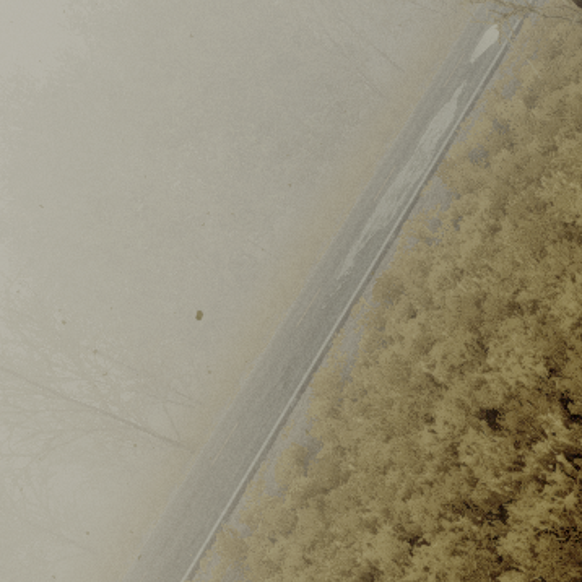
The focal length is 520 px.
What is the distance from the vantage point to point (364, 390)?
32.8 ft

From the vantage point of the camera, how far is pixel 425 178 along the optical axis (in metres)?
13.9

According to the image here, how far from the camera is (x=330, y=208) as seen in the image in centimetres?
2614

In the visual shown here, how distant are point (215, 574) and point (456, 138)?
39.7ft

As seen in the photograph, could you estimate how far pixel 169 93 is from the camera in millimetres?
32759

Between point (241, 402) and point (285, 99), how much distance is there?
23.0 metres

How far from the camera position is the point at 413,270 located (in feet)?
33.0

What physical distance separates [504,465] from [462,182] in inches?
267

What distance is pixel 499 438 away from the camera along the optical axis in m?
5.15

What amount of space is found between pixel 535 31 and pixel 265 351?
1349 centimetres

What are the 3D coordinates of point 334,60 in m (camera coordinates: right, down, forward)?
(2.72, -13.56, 30.93)

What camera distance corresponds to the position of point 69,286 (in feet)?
111

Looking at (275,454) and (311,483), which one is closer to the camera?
(311,483)

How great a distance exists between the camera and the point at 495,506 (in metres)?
5.24

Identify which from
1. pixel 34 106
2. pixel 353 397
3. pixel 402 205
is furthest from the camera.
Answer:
pixel 34 106

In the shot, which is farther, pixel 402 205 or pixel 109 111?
pixel 109 111

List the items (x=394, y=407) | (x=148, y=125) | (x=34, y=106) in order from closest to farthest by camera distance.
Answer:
(x=394, y=407)
(x=148, y=125)
(x=34, y=106)

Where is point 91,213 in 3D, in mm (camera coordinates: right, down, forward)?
(-10144, -4038, 29650)

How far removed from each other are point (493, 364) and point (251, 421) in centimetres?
1018

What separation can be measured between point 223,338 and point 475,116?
24.7 meters

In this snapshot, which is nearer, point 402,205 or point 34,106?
point 402,205

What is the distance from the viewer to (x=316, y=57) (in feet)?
106
